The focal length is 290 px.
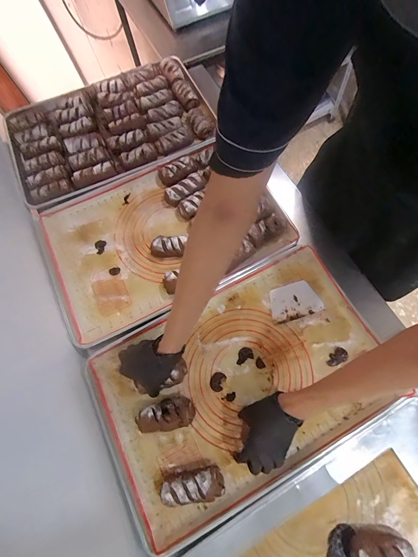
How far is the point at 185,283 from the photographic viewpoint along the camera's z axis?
45.7 cm

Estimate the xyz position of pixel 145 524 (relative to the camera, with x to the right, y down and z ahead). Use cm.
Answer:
(-11.7, 46.1, 56.4)

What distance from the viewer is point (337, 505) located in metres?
0.54

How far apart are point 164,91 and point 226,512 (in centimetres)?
107.5

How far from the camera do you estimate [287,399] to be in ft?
1.65

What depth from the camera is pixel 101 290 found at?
2.408ft

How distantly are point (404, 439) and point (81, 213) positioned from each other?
92.7 cm

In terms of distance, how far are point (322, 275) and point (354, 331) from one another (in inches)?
5.79

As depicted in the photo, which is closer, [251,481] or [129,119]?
[251,481]

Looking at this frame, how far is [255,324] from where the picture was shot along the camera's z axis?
67.7 cm

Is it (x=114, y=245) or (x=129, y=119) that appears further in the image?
(x=129, y=119)

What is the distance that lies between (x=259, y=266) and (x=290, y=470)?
43.1 cm

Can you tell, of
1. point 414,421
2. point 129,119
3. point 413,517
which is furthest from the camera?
point 129,119

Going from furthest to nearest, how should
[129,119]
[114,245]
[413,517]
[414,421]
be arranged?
1. [129,119]
2. [114,245]
3. [414,421]
4. [413,517]

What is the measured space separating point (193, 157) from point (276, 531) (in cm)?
86.9

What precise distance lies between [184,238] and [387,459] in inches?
25.23

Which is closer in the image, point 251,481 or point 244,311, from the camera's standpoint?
point 251,481

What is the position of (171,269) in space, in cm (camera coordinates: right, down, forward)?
(-9.4, -2.4, 75.1)

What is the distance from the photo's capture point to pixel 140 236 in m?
0.79

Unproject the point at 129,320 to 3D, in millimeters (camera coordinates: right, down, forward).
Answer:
(-184, 99, 708)

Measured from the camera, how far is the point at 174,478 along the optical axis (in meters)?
0.58

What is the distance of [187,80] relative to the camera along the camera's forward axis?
2.911 feet

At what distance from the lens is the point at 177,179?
2.659ft
